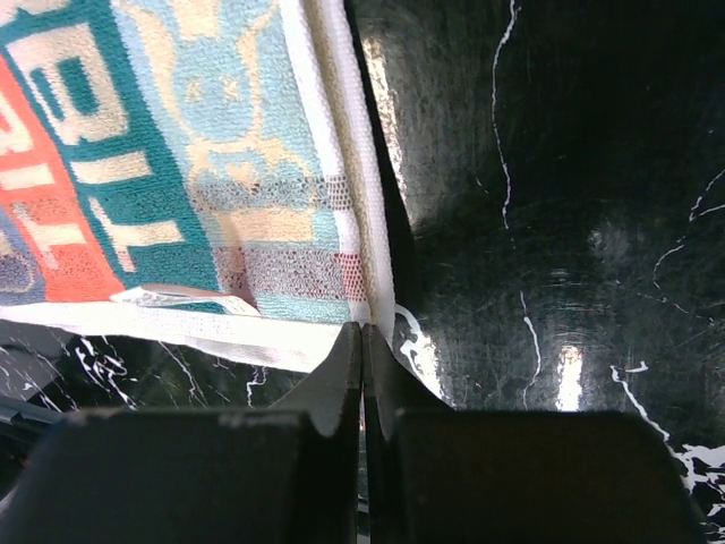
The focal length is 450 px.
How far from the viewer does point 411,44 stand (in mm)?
114

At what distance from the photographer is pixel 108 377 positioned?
295mm

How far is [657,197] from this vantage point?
0.363 ft

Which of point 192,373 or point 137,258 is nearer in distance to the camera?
point 137,258

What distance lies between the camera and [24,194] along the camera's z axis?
192 millimetres

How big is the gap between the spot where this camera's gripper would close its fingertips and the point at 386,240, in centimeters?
3.3

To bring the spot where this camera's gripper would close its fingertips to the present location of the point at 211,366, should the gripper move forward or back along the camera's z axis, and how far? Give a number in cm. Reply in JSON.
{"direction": "forward", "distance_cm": 8.7}

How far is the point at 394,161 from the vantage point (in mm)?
133

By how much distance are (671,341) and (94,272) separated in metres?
0.229

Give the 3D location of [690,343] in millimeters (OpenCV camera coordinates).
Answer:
(94, 20, 128)

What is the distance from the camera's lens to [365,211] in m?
0.139

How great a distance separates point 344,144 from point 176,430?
0.108 meters

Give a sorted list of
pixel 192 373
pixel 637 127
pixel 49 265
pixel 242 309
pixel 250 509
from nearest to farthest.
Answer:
1. pixel 250 509
2. pixel 637 127
3. pixel 242 309
4. pixel 49 265
5. pixel 192 373

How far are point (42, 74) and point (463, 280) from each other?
0.526 feet

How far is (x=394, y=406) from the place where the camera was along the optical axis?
0.267ft

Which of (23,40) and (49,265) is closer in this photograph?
(23,40)

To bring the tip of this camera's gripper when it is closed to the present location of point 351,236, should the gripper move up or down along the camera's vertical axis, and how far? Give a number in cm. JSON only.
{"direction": "up", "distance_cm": 3.2}

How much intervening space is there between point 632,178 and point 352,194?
0.248 feet

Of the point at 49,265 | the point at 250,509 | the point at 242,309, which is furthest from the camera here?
the point at 49,265

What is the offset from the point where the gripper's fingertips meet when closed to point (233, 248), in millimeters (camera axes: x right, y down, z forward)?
(-48, -30, 15)

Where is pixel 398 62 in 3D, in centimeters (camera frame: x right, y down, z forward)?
(0.8, -5.7, 11.7)

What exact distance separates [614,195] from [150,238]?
164 millimetres

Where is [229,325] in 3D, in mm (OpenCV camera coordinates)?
(-59, 21, 189)

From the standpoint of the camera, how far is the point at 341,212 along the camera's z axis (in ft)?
0.458

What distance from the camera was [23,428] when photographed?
421 millimetres

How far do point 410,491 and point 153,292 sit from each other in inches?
7.50

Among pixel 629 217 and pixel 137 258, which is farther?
pixel 137 258
